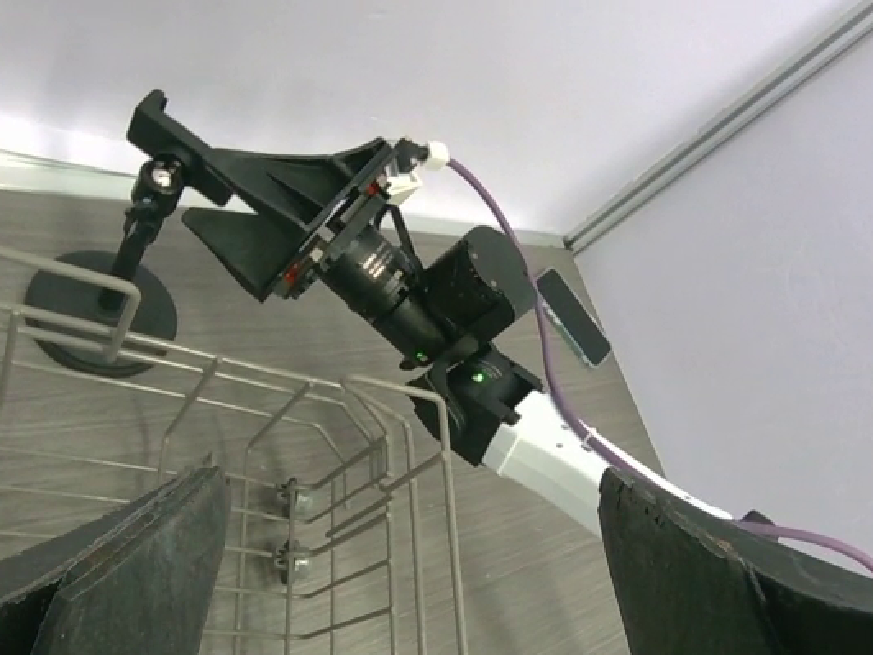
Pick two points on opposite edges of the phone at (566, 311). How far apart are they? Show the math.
Real span ~ 14.5 cm
Endpoints: (540, 276), (601, 359)
Span in the image = sqrt((601 - 540)**2 + (359 - 276)**2) = 103 px
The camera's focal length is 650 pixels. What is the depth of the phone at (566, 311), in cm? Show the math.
Depth = focal length * real span / span in the image = 650 * 14.5 / 103 = 91.5 cm
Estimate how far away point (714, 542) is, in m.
0.094
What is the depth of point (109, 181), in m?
0.582
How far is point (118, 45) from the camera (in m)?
0.492
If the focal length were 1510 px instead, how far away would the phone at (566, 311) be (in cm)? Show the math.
Depth = focal length * real span / span in the image = 1510 * 14.5 / 103 = 212.6 cm
